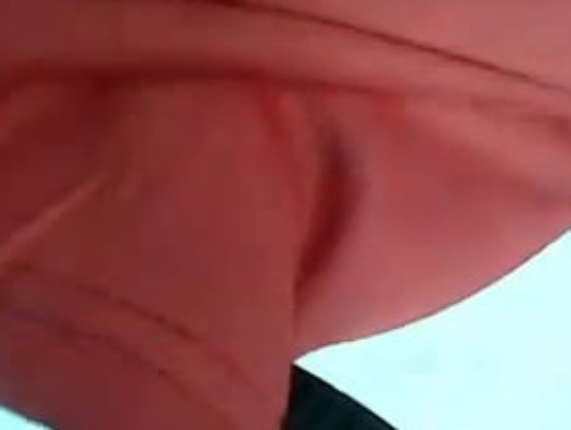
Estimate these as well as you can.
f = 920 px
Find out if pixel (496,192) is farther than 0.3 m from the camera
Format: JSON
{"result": false}
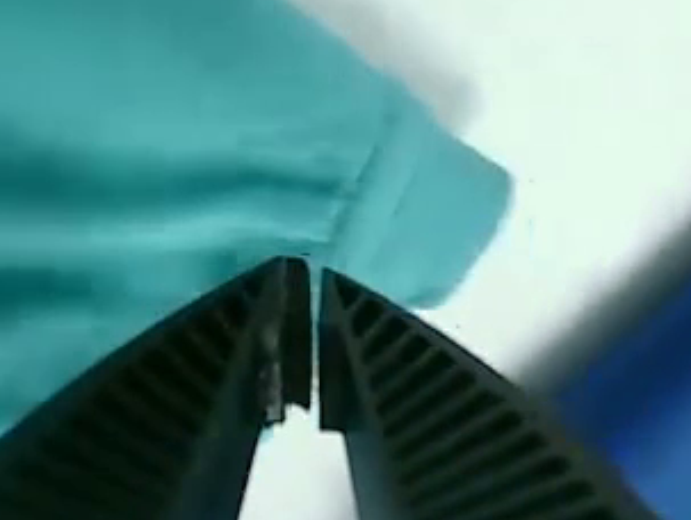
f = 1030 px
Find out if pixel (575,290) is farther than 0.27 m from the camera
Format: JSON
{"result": false}
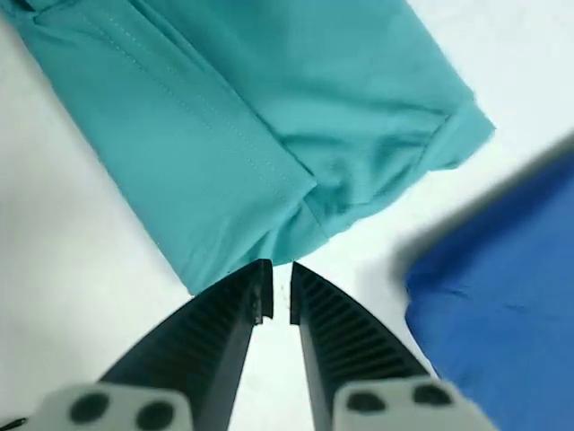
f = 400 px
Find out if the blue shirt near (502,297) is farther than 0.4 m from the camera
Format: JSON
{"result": false}
